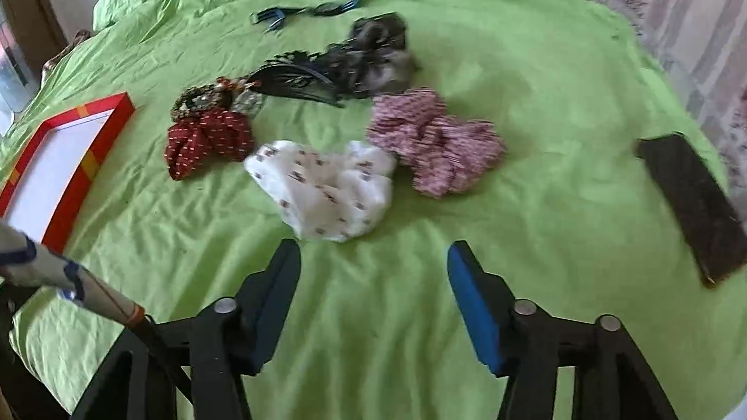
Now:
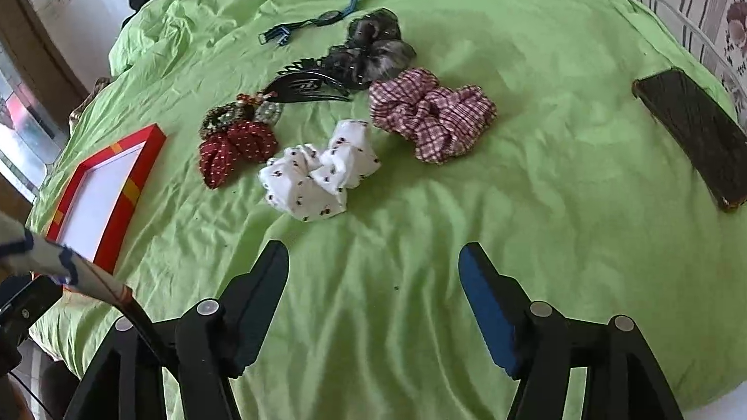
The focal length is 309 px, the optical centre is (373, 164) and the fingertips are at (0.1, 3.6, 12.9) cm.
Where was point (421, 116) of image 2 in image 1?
[426, 143]
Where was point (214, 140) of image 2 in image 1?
[185, 126]
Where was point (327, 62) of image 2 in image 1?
[323, 60]
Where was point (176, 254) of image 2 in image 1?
[130, 249]
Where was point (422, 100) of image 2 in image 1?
[429, 125]
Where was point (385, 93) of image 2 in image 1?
[392, 108]
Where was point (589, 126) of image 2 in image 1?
[591, 182]
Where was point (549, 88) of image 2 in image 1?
[556, 134]
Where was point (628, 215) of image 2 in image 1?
[619, 284]
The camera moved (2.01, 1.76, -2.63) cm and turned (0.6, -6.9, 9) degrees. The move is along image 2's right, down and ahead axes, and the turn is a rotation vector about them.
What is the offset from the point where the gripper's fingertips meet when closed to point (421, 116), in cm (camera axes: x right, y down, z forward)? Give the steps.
Same point in image 1: (426, 143)
Lens distortion: small
With the camera's turn undone = (426, 143) rotated by (-0.6, 6.9, -9) degrees = (461, 134)
Parallax in x = 461 - 421 = 40 px
Pixels from centre = 461 - 373 = 88 px
Depth = (focal length * move right - pixels from centre * move ahead) / parallax = (309 * 2.01 - 88 * (-2.63)) / 40 = (621.09 - (-231.44)) / 40 = 852.53 / 40 = 21.3 cm
Right of the camera = (x - centre x) * depth / focal length = (421 - 373) * 21.3 / 309 = 3.3 cm
Down from the camera = (y - centre y) * depth / focal length = (116 - 164) * 21.3 / 309 = -3.3 cm
Offset = (right, down, depth) - fingertips = (3.3, -3.3, 21.3) - (0.1, 3.6, 12.9) = (3.2, -6.9, 8.4) cm
Between the fingers? no
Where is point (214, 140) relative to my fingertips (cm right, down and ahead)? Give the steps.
Same point in image 1: (185, 126)
Lens distortion: large, but it mostly cancels out here
With the camera's turn undone = (185, 126) rotated by (-0.6, 6.9, -9) degrees = (230, 157)
Parallax in y = 157 - 140 = 17 px
Pixels from centre = 157 - 164 = -7 px
Depth = (focal length * move down - pixels from centre * move ahead) / parallax = (309 * 1.76 - (-7) * (-2.63)) / 17 = (543.84 - 18.41) / 17 = 525.43 / 17 = 30.9 cm
Right of the camera: about -17.6 cm
Down from the camera: about -2.6 cm
Offset = (right, down, depth) - fingertips = (-17.6, -2.6, 30.9) - (0.1, 3.6, 12.9) = (-17.7, -6.2, 18.0) cm
Between the fingers? no
